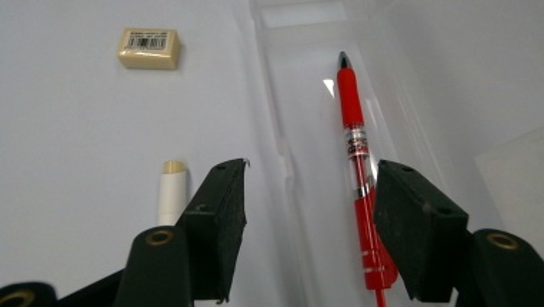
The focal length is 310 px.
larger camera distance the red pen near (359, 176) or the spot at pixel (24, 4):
The spot at pixel (24, 4)
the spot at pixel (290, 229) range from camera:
16.0 cm
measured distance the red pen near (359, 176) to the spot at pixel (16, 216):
17.9 cm
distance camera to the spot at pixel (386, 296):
14.7 cm
